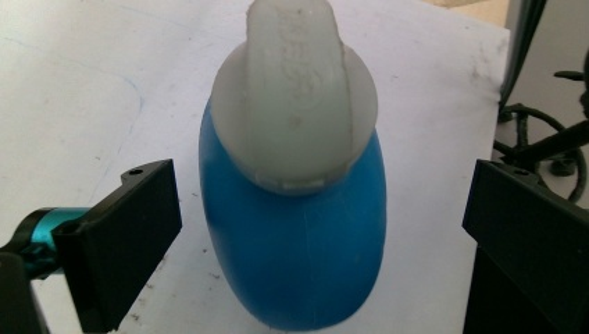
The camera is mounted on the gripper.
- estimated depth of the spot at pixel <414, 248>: 23.3 centimetres
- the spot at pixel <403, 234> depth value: 23.6 centimetres
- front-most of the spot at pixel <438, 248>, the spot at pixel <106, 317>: the spot at pixel <106, 317>
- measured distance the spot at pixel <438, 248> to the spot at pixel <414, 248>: 1.9 centimetres
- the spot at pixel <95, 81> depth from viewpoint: 27.0 centimetres
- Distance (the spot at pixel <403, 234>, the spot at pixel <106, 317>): 21.5 centimetres
